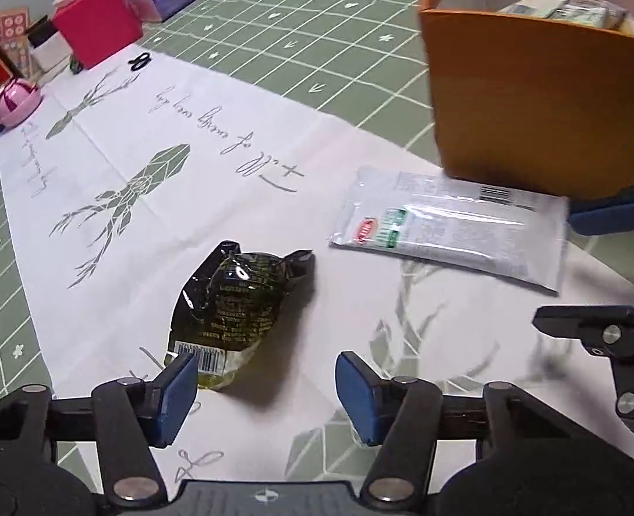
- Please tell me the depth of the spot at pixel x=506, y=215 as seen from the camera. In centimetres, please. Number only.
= 22.8
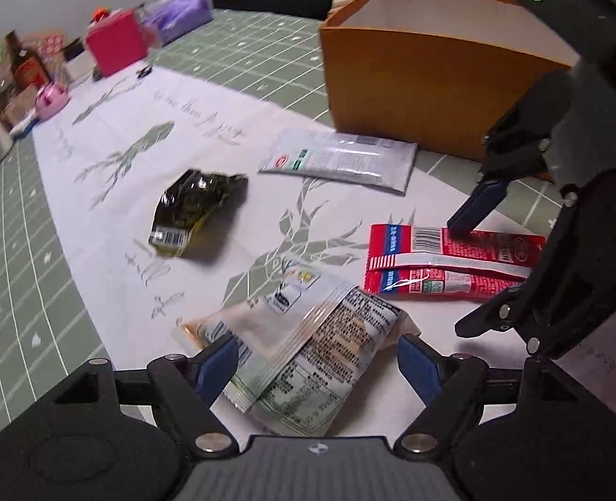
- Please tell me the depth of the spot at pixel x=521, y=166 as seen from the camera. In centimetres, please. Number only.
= 16.0
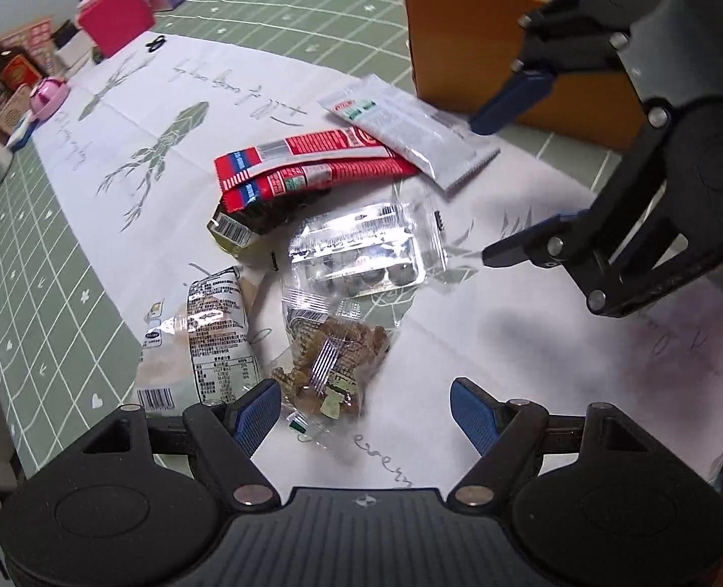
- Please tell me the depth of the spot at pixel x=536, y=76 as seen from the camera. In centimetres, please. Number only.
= 13.9
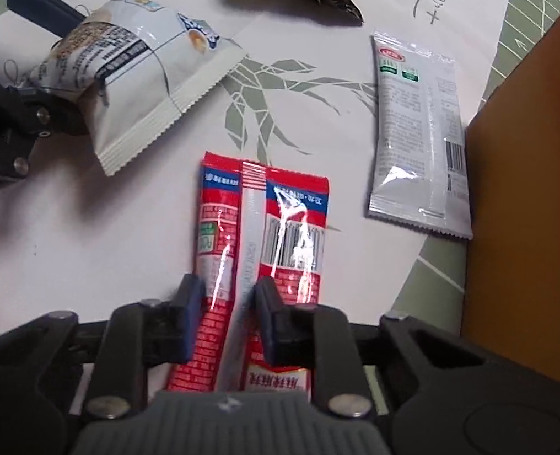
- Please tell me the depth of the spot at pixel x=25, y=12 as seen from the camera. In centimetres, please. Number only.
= 14.2
